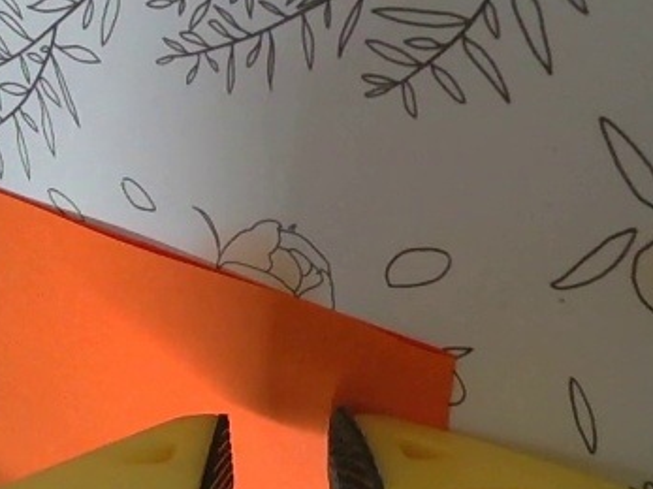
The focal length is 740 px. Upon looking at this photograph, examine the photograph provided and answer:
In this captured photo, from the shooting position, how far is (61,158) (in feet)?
0.334

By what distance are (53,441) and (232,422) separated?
47 millimetres

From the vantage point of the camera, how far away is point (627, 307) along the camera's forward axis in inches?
2.76

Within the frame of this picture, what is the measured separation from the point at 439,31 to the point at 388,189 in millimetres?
18

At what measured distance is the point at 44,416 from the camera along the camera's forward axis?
133mm

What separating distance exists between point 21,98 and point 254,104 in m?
0.041

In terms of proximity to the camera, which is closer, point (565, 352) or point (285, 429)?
point (565, 352)

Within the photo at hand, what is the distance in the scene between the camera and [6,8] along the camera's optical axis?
95mm

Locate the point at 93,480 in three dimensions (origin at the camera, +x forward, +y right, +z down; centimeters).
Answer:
(7.3, -2.3, 2.3)

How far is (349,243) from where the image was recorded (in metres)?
0.083

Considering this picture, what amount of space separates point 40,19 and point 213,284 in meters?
0.042

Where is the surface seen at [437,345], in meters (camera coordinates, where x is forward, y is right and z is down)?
(0.083, 0.012, 0.011)

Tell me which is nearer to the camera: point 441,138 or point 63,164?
point 441,138

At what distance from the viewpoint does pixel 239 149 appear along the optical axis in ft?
0.279

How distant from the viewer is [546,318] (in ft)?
0.245

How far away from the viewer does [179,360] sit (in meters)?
0.106

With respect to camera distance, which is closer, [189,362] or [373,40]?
[373,40]

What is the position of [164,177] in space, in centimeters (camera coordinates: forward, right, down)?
(9.3, -2.1, -0.9)

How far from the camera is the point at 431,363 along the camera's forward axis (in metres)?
0.084
